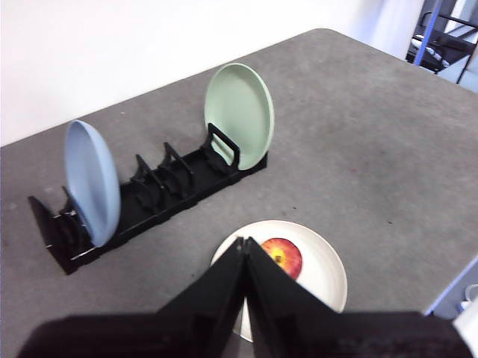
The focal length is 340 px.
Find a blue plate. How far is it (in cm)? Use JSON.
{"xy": [92, 178], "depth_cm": 56.9}
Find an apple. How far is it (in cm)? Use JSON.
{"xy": [282, 251], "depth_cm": 54.4}
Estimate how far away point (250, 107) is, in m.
0.635
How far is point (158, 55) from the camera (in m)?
0.858
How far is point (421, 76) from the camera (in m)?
0.919
